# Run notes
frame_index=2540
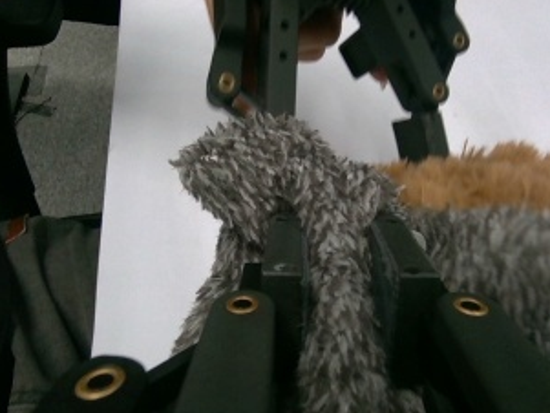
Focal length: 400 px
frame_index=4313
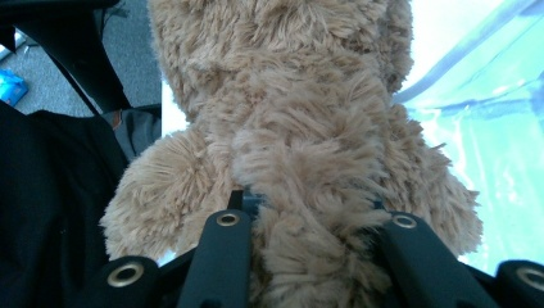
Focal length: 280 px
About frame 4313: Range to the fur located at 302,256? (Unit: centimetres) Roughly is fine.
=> 7 cm
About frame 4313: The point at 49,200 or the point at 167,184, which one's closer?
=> The point at 167,184
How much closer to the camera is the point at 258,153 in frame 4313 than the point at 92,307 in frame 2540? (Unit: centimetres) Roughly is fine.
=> 24 cm
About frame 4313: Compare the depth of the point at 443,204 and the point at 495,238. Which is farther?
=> The point at 495,238
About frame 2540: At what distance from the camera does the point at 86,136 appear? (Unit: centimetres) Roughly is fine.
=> 118 cm
